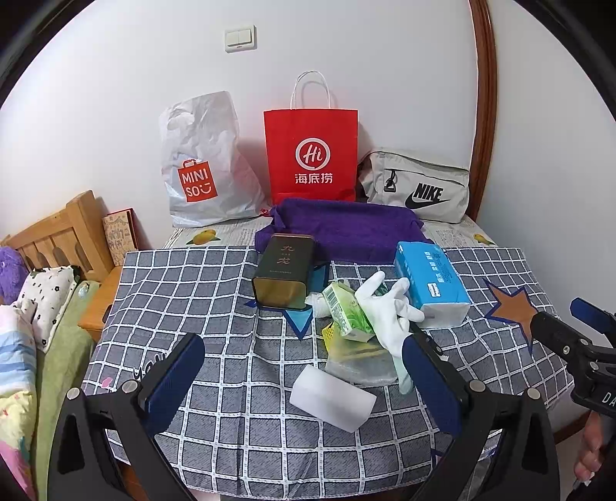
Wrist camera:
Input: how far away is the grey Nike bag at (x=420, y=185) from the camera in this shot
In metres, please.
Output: 0.553
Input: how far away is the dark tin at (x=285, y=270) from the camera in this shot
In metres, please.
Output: 0.337
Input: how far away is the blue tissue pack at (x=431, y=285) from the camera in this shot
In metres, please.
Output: 0.309
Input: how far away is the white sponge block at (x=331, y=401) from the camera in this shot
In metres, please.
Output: 0.198
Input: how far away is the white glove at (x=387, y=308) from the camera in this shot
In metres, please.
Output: 0.252
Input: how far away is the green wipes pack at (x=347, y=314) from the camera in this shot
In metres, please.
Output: 0.268
